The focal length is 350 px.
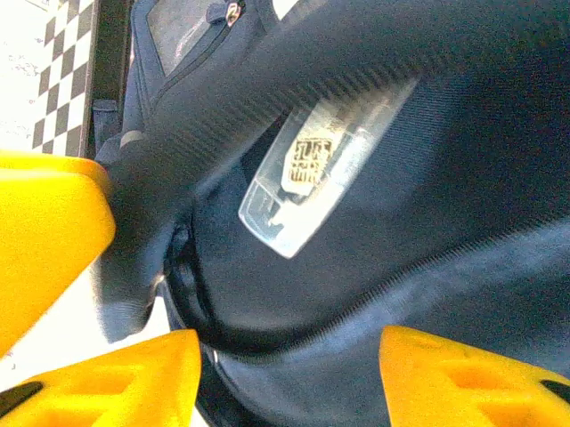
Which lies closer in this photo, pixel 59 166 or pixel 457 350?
pixel 457 350

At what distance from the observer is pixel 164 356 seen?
0.075 metres

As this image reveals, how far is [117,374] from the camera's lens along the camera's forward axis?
0.236 feet

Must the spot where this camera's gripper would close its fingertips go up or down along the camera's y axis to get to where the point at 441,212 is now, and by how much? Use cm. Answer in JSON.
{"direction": "up", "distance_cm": 3.6}

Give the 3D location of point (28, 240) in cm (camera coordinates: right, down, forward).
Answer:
(-4.2, 0.4, 5.6)

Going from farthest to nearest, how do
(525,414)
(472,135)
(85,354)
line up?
(85,354), (472,135), (525,414)

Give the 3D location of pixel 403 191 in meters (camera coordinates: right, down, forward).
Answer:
(0.046, -0.009, 0.136)

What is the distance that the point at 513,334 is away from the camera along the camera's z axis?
112 millimetres

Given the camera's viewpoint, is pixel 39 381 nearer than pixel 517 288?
Yes

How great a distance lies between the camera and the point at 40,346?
19.61 inches

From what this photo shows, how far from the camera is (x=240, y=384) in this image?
179mm

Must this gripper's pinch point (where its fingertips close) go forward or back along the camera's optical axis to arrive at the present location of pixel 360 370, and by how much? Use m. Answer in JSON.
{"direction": "forward", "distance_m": 0.048}

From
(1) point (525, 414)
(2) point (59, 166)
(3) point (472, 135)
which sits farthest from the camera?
(3) point (472, 135)

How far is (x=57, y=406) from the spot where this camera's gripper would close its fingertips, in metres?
0.053

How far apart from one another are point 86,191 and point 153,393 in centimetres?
4.1

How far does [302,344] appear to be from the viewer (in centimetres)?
15.4

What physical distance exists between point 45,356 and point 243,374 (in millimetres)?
457

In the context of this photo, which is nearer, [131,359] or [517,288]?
[131,359]

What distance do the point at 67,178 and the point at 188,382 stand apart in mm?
55

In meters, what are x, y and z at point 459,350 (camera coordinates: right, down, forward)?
(0.038, 0.030, 0.075)

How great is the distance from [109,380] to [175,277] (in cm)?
14.0

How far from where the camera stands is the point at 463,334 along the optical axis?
0.121 metres

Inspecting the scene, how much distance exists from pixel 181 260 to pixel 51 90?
424 mm

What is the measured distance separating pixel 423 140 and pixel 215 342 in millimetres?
145

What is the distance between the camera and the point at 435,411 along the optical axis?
0.204 feet

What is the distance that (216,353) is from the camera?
0.186m

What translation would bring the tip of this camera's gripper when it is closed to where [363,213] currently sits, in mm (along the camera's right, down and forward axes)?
(31, -36, 51)
